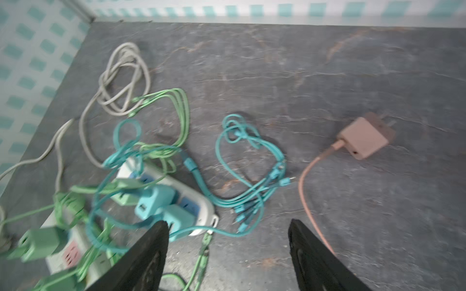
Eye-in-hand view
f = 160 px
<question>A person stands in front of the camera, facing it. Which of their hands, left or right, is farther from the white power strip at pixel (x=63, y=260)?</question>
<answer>left</answer>
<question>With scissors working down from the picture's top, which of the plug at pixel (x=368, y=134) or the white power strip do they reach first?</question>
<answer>the plug</answer>
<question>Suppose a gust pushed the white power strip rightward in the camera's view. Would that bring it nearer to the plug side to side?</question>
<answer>yes</answer>
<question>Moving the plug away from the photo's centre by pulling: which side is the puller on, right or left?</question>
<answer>right</answer>
